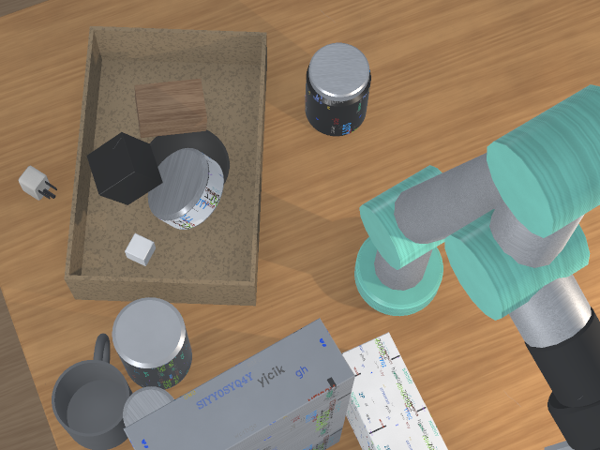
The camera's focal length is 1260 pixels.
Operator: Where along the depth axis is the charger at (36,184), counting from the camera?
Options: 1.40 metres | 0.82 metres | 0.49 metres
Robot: 1.40 metres
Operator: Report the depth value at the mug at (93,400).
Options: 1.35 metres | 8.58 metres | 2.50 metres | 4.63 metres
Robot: 1.35 metres
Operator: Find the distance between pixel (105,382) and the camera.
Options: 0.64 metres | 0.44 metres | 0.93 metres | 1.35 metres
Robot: 1.35 metres
